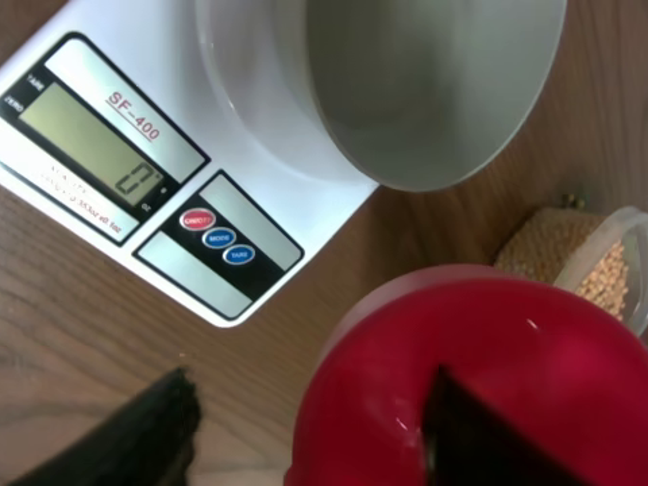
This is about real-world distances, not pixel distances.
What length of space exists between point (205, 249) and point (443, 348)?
14.3 cm

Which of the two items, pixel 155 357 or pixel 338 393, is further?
pixel 155 357

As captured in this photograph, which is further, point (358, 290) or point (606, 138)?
point (606, 138)

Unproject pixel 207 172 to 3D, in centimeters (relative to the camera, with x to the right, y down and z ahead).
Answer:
(-5.1, -3.1, 19.1)

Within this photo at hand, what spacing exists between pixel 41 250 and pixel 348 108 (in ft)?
0.484

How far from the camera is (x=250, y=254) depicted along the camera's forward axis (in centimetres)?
22.0

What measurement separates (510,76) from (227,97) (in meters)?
0.121

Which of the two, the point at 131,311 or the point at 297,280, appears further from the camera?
the point at 297,280

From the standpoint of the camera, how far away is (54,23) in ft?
0.472

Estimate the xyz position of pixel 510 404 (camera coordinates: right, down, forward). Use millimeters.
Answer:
(40, 34, 94)

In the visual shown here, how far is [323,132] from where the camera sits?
5.62 inches

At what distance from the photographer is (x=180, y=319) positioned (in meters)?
0.235

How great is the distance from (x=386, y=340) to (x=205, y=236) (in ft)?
0.441

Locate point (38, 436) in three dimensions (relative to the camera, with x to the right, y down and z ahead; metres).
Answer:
(-0.147, 0.099, 0.219)

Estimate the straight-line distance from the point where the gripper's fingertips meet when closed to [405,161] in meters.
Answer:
0.119

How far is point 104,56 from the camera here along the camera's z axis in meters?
0.154

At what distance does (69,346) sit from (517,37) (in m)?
0.249

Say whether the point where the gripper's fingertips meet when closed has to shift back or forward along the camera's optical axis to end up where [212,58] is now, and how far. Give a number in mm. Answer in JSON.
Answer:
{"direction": "forward", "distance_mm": 65}

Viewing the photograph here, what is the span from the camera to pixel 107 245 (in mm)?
186

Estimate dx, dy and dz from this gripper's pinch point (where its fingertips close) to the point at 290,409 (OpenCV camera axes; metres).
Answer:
(-0.020, 0.084, 0.213)

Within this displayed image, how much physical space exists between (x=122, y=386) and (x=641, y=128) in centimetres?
47.7

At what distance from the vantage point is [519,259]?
34.2cm

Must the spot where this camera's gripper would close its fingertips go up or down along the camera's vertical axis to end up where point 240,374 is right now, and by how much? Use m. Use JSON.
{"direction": "down", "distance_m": 0.048}

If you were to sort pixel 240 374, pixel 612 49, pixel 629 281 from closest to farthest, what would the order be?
pixel 240 374, pixel 612 49, pixel 629 281

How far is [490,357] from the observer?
3.63 inches

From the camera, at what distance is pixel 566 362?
90 millimetres

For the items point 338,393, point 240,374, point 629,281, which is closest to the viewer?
point 338,393
